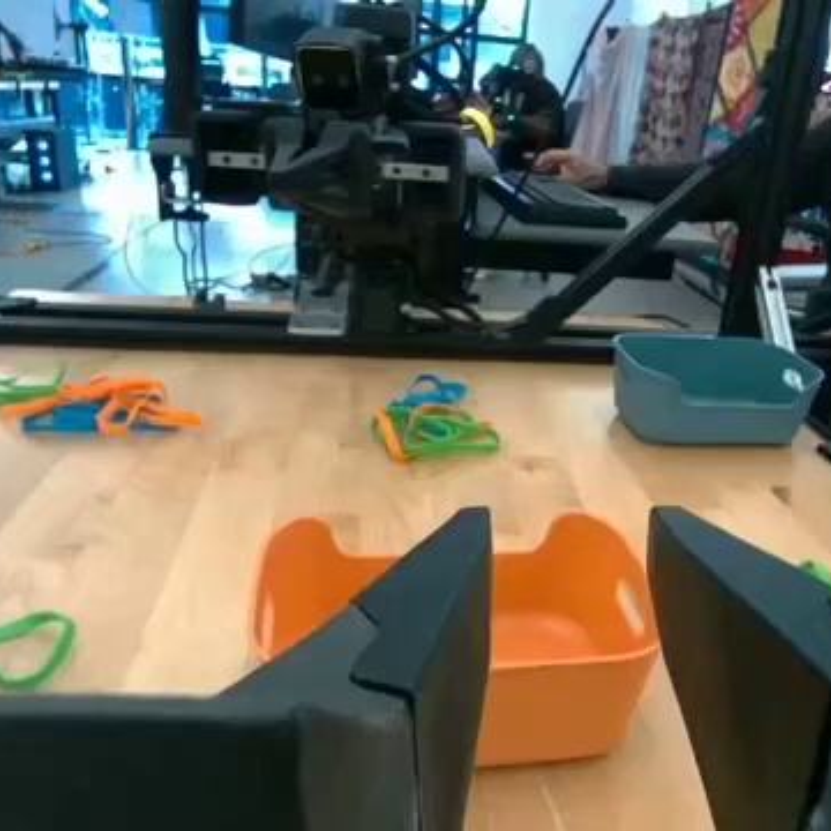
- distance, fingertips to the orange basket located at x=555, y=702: 17.2 cm
